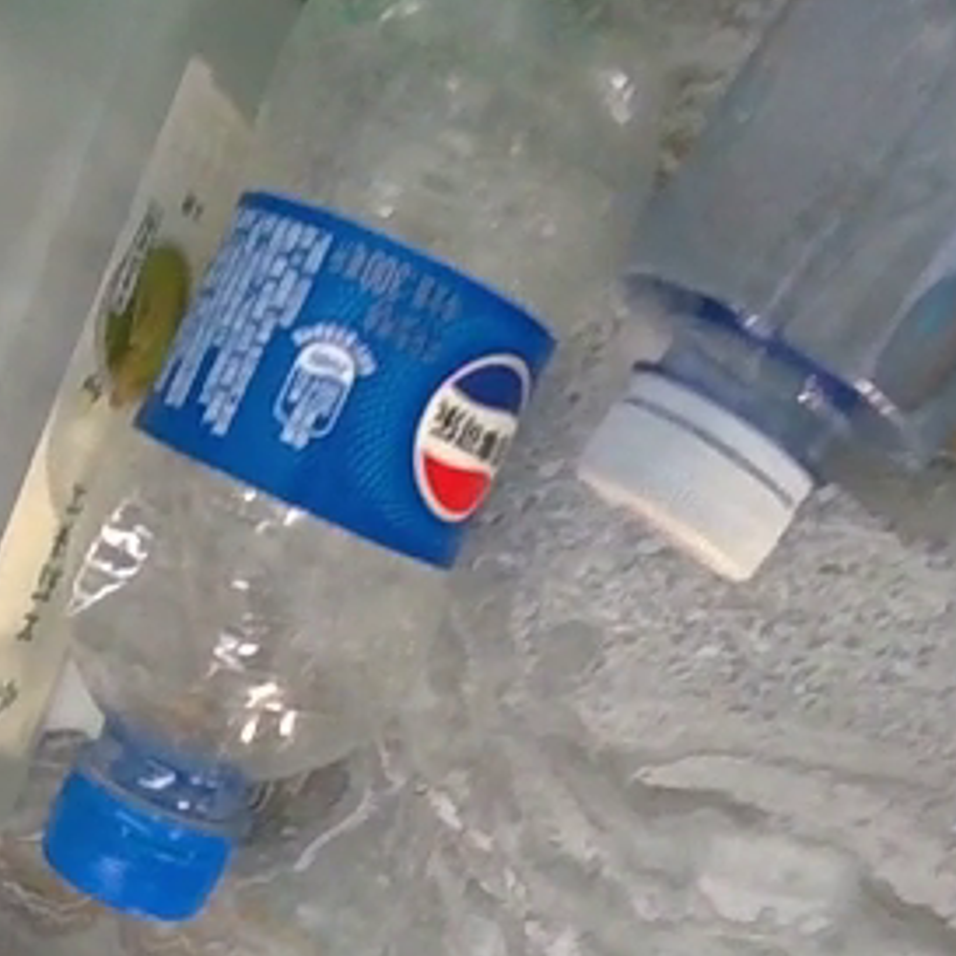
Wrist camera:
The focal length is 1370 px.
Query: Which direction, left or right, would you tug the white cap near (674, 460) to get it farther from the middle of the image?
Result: Right
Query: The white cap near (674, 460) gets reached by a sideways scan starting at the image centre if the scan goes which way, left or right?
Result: Right
